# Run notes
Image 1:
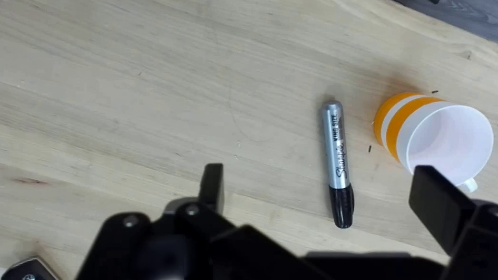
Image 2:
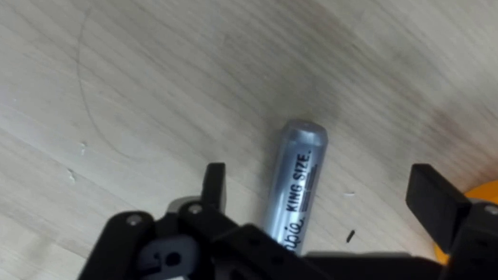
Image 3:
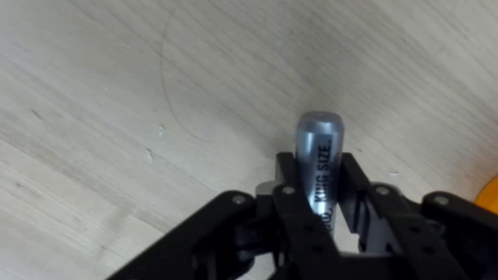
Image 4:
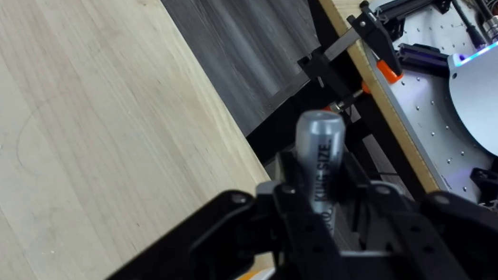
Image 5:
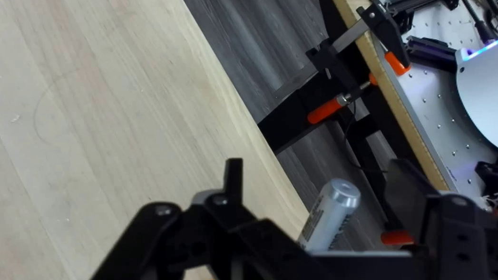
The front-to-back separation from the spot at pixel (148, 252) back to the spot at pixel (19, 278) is 0.120 meters.
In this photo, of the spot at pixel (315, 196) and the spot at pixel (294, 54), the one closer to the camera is the spot at pixel (315, 196).
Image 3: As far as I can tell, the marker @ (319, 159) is 0.154 meters from the camera.
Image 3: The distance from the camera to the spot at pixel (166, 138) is 0.187 meters.
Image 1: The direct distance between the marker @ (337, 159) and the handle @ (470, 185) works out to 0.117 meters.
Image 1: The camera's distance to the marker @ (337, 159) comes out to 0.354 meters.
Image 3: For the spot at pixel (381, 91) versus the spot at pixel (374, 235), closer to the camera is the spot at pixel (374, 235).
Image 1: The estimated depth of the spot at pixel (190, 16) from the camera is 0.327 meters.
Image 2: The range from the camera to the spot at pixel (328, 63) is 0.152 meters.
